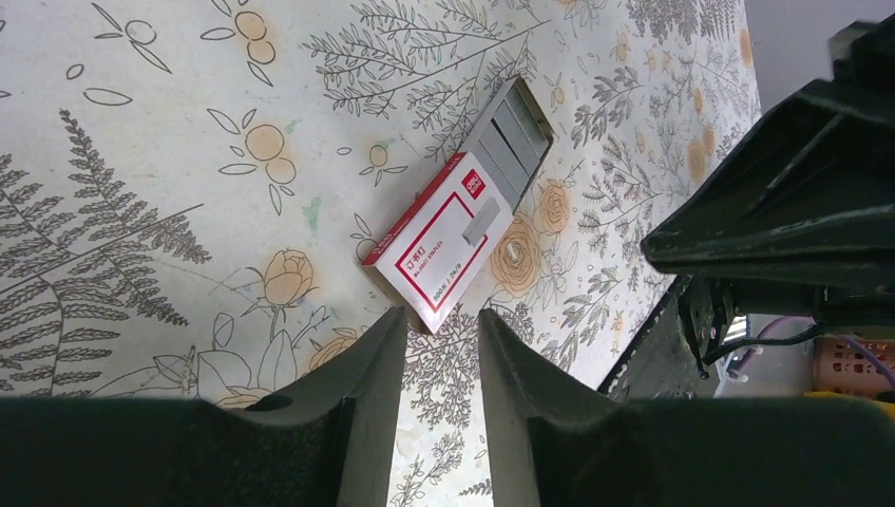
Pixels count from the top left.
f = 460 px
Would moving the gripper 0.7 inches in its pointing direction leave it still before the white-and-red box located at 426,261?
yes
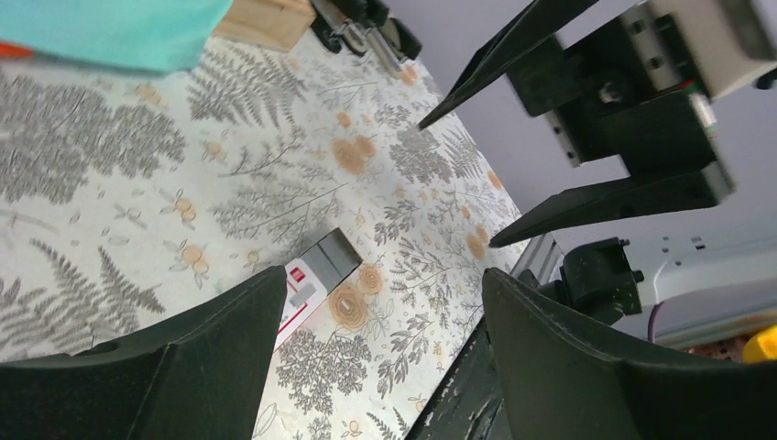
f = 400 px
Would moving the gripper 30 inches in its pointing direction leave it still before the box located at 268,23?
no
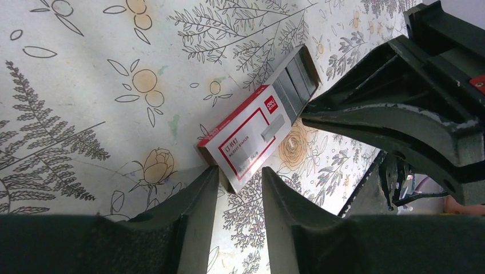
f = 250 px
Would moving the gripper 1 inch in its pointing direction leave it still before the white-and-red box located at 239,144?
no
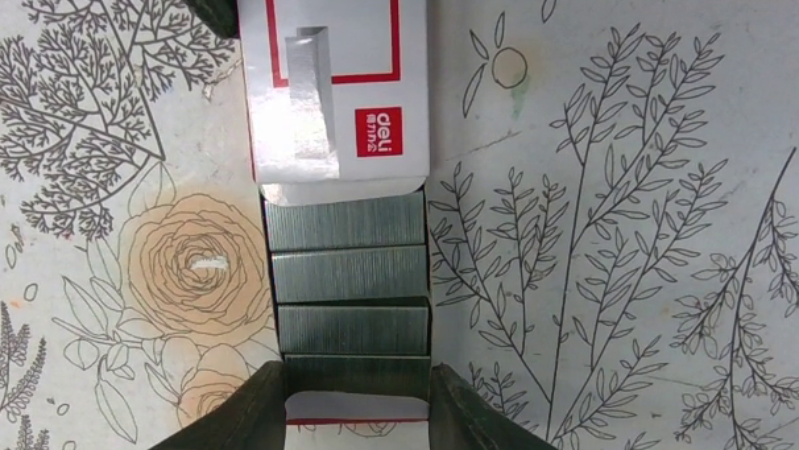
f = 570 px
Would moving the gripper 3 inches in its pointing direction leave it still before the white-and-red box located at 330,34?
no
